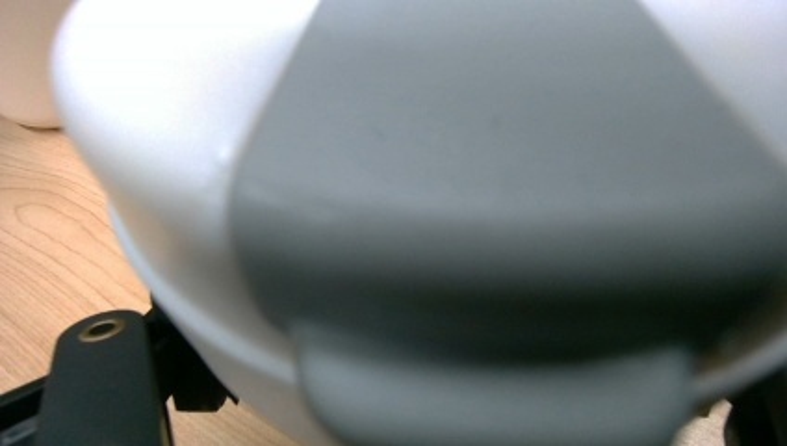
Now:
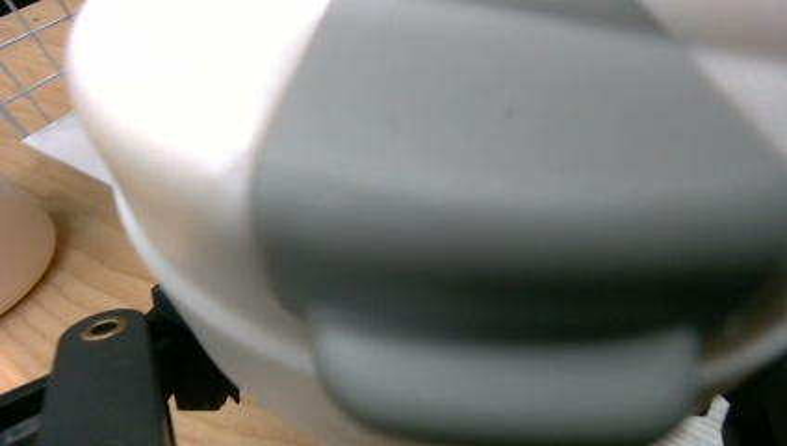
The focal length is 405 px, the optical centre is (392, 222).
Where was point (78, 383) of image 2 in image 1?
on the gripper
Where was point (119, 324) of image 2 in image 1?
on the gripper
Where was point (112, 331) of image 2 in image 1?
on the gripper
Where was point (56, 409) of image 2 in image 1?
on the gripper
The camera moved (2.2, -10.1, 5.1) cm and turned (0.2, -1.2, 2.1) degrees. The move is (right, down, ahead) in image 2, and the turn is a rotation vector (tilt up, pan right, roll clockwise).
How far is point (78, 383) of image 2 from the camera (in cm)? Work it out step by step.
In image 1: it moves with the camera, so can't triangulate
Estimated depth ≈ 6.0 cm
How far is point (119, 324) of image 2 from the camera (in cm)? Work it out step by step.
In image 1: it moves with the camera, so can't triangulate
Estimated depth ≈ 7.3 cm
